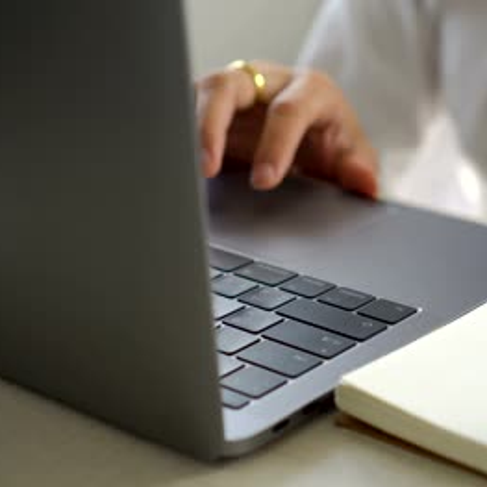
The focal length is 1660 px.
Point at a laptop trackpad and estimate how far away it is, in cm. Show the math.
Pixel: (284, 215)
Edge pixels: (210, 215), (384, 213)
Size in pixels = √((384 − 210)² + (215 − 213)²) = 174 px
True size ≈ 7.1 cm
Distance = focal length × true size ÷ size in pixels = 1660 × 7.1 ÷ 174 = 67.7 cm
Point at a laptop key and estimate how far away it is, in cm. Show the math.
Pixel: (332, 319)
Edge pixels: (280, 308), (382, 330)
Size in pixels = √((382 − 280)² + (330 − 308)²) = 104 px
True size ≈ 3.6 cm
Distance = focal length × true size ÷ size in pixels = 1660 × 3.6 ÷ 104 = 57.5 cm
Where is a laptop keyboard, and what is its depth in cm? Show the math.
Pixel: (284, 324)
Edge pixels: (217, 330), (417, 310)
Size in pixels = √((417 − 217)² + (330 − 310)²) = 201 px
True size ≈ 6.9 cm
Distance = focal length × true size ÷ size in pixels = 1660 × 6.9 ÷ 201 = 57.0 cm
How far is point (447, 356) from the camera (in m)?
0.535
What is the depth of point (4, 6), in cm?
46.8
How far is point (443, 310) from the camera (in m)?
0.579
